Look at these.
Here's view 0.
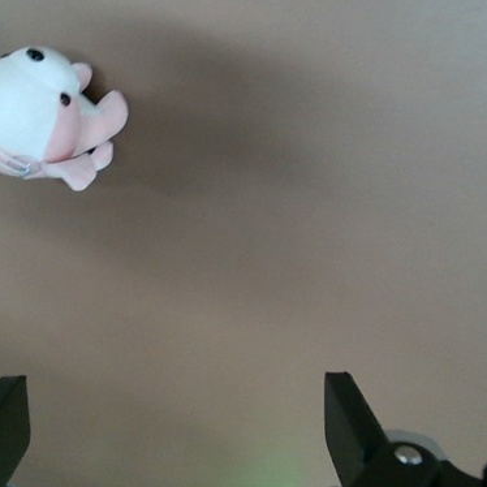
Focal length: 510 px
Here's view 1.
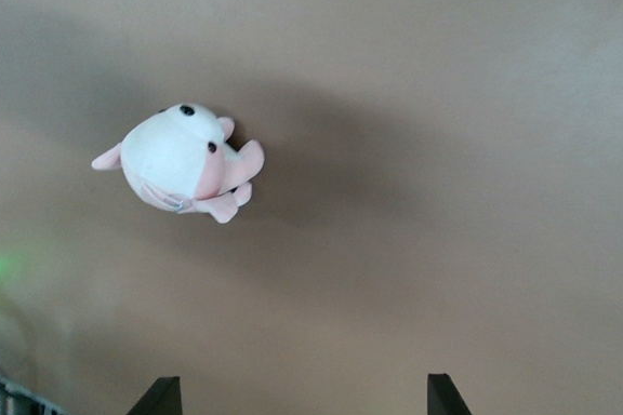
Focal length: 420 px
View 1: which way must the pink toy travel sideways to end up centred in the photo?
right
